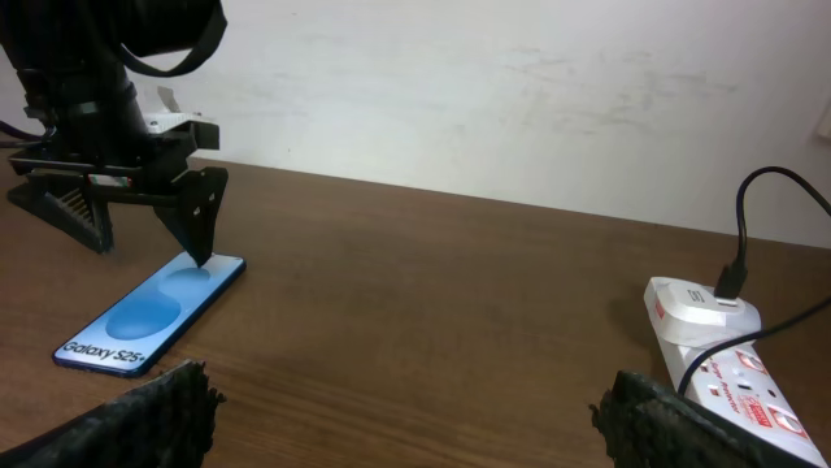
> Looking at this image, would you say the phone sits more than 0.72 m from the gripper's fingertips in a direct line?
Nope
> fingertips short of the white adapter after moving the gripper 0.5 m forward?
Nope
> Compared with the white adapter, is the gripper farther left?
Yep
